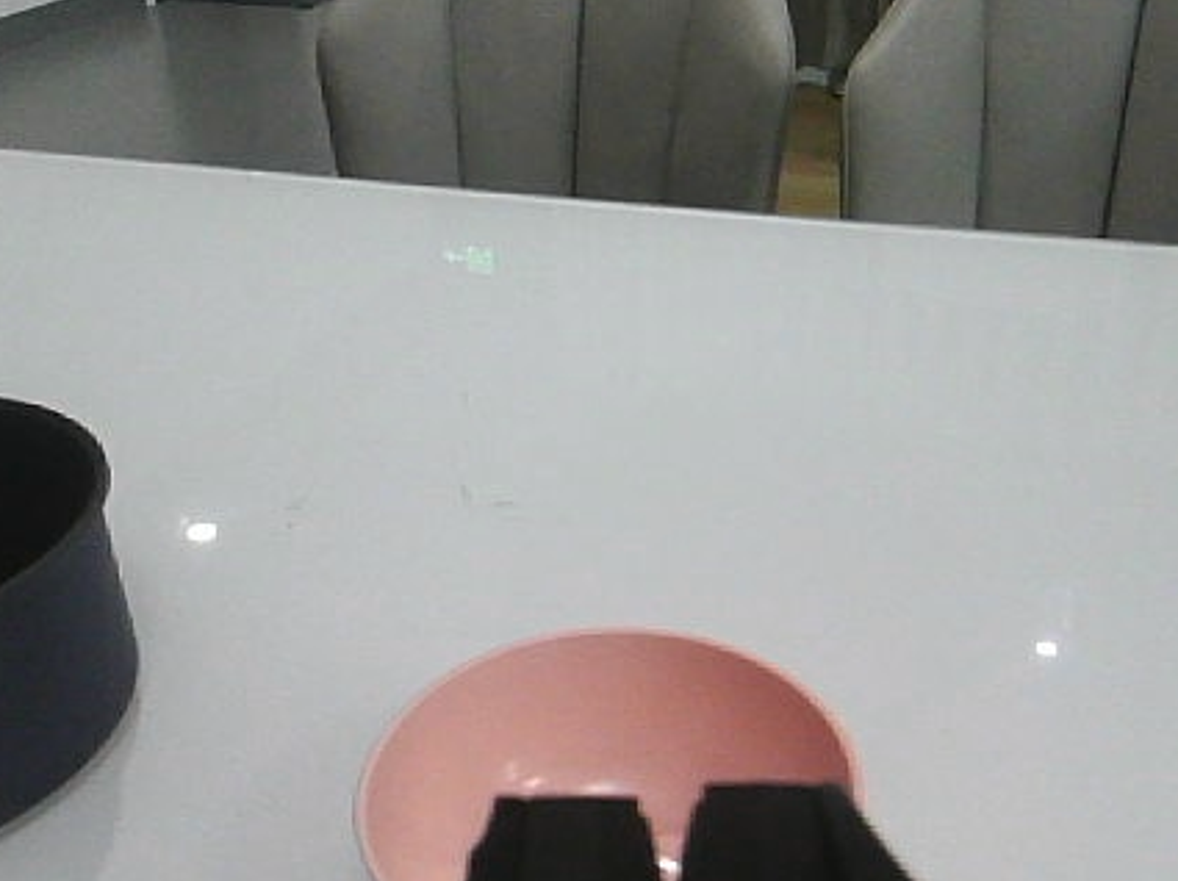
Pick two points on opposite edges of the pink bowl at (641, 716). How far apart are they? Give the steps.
Physical span ~ 13.3 cm
Edges: (357, 813), (826, 715)
Span in the image = sqrt((826 - 357)**2 + (813 - 715)**2) = 479 px
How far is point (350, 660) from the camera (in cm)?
50.6
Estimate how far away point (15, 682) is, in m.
0.415
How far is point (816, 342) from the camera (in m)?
0.742
